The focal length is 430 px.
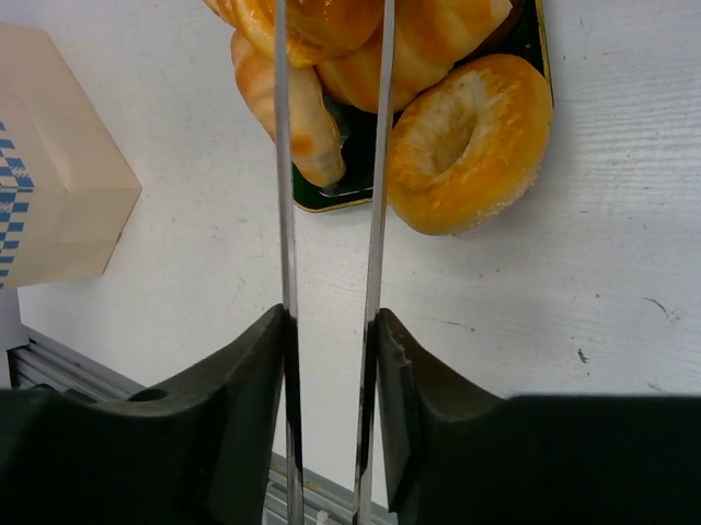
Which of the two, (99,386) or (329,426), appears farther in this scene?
(99,386)

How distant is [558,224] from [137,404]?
0.745 feet

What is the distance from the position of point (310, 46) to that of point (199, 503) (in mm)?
181

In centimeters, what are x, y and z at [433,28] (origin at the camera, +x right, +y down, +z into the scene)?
(3.7, -10.8, 19.2)

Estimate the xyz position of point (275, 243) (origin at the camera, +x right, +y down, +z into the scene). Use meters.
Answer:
(-0.062, -0.021, 0.355)

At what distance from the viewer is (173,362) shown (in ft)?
1.53

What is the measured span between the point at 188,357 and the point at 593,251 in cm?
38.8

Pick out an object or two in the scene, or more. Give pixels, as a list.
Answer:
- ring-shaped bun [471,142]

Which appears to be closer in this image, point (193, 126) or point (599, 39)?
point (599, 39)

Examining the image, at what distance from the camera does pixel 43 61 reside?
1.590 ft

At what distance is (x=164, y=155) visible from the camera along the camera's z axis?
42.5 cm

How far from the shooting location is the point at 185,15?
380mm

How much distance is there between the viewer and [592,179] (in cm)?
22.0

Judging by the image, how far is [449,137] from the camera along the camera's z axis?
0.22 metres

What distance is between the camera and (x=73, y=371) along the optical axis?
63.3 cm

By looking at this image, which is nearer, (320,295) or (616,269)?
(616,269)

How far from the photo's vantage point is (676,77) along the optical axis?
0.642ft

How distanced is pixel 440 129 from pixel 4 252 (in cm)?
42.8
